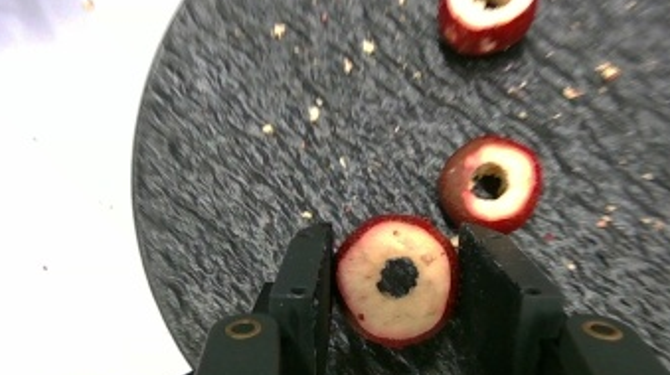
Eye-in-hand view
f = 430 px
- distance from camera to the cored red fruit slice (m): 0.097
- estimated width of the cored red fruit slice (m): 0.026
